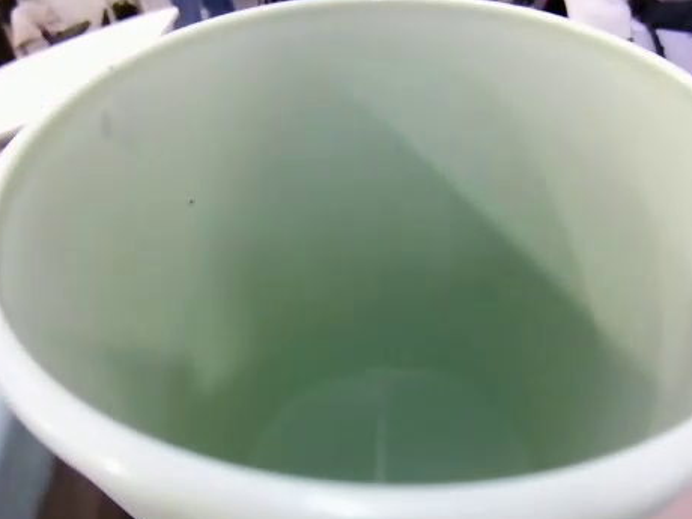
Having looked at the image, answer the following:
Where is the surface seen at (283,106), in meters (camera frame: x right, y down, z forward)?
(-0.014, -0.034, 0.117)

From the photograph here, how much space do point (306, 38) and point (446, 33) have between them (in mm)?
30

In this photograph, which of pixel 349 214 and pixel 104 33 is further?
pixel 104 33

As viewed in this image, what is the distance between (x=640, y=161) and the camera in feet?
0.312

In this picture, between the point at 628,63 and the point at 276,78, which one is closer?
the point at 628,63

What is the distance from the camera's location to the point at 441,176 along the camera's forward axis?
12.7 cm

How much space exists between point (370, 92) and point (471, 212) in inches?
1.46

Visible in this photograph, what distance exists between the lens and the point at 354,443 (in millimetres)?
144

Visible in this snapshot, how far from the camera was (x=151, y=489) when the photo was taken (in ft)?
0.147

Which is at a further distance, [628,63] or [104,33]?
[104,33]

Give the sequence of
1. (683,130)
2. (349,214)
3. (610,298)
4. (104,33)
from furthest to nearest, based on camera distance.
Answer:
(104,33) → (349,214) → (610,298) → (683,130)

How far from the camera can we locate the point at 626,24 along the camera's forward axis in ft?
2.519

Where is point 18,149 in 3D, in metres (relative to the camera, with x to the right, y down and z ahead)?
(-0.050, -0.018, 0.073)

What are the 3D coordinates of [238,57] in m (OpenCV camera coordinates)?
(-0.022, -0.042, 0.108)

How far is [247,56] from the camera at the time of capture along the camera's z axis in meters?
0.109

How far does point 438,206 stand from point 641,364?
0.197ft

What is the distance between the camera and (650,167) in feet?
0.305

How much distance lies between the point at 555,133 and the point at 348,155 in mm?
47

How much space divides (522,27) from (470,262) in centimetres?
5.9

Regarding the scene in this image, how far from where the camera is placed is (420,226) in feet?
0.441

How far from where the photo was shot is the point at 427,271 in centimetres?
14.0

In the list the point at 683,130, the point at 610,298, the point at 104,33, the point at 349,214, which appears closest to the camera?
the point at 683,130

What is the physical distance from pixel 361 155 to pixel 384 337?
5.2 centimetres
